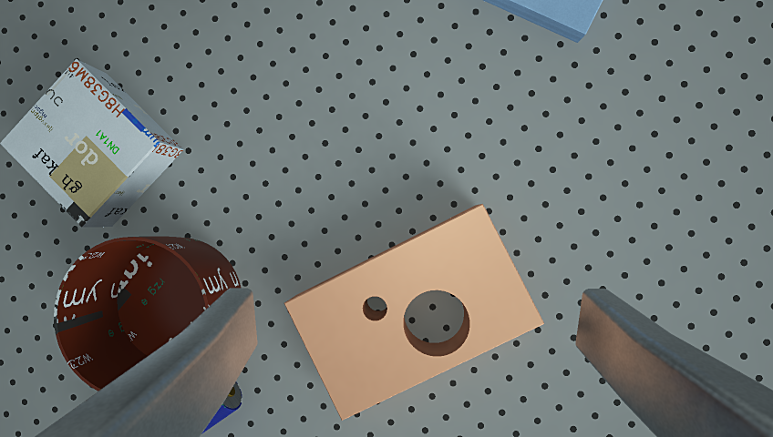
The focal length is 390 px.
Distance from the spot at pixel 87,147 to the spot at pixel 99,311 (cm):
9 centimetres
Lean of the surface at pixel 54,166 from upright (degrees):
90°
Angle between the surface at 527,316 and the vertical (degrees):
90°
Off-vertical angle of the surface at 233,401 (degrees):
0°
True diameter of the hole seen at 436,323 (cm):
3 centimetres
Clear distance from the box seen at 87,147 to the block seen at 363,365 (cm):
10 centimetres
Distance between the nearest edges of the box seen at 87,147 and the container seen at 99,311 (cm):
2 centimetres
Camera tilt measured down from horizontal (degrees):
86°
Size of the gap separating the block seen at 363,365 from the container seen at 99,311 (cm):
3 centimetres
